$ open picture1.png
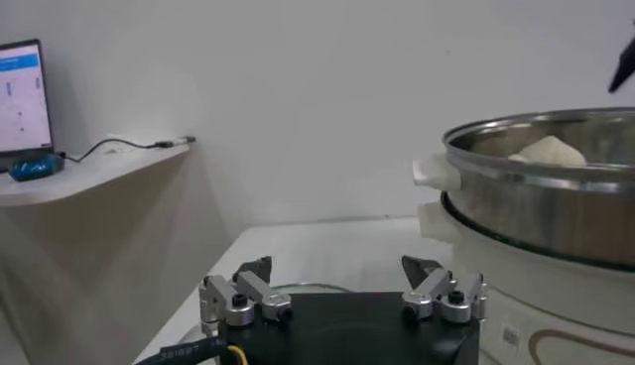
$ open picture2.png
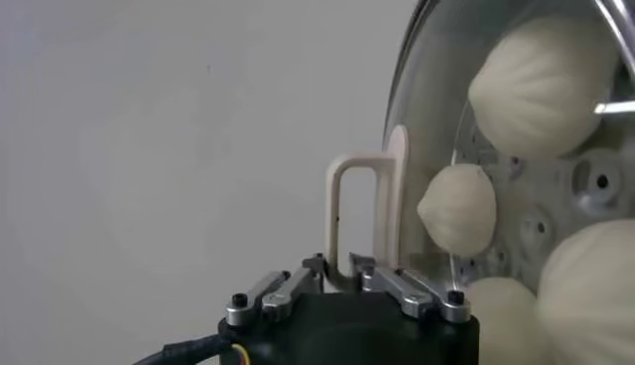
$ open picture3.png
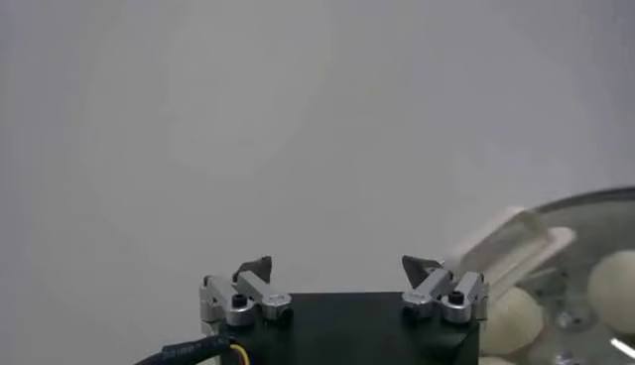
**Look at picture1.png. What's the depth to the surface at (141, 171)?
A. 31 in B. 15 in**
A

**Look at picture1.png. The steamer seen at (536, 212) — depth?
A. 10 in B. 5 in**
A

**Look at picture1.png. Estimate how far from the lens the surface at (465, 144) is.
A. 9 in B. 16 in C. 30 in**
B

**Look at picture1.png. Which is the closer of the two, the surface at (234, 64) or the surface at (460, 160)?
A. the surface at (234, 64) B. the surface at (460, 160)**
B

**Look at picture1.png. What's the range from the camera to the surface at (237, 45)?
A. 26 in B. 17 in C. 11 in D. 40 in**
A

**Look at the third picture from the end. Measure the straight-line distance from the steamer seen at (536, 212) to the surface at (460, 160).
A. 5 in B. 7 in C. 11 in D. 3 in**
D

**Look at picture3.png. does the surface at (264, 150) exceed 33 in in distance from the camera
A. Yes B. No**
B

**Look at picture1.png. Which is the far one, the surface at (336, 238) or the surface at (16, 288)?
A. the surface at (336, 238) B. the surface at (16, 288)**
B

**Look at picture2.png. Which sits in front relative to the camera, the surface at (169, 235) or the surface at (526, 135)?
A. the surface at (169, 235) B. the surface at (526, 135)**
B

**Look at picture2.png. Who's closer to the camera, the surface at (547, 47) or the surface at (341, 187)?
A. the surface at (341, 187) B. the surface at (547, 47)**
B

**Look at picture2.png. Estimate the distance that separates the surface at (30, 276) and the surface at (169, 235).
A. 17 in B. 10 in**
B

